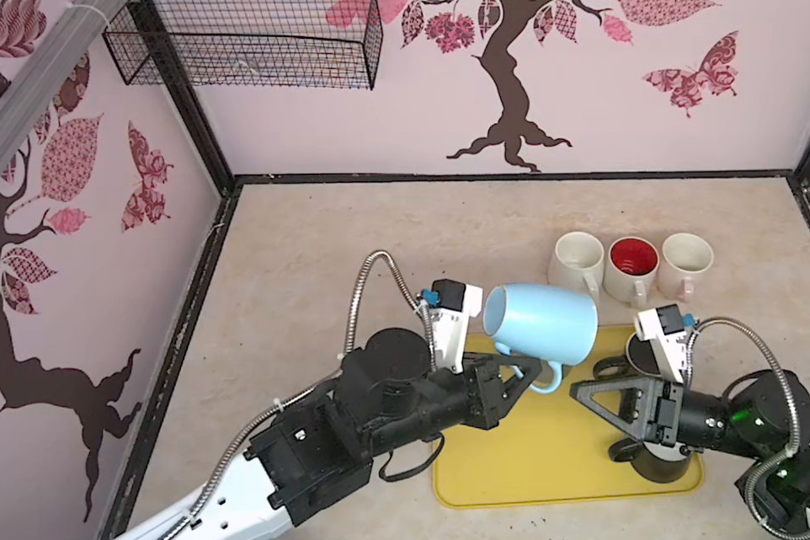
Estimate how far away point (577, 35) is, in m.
1.065
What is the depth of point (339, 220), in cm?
117.3
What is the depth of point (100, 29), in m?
0.830
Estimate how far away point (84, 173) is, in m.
0.849
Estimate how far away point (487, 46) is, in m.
1.073
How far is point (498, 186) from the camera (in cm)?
123.5
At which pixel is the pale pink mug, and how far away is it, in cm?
(687, 258), 101.5 cm
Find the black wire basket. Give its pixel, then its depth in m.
(201, 15), 0.961 m
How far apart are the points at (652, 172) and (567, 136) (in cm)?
20.2
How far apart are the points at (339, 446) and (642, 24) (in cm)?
85.1
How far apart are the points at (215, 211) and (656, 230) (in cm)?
87.9
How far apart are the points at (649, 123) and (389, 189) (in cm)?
53.3
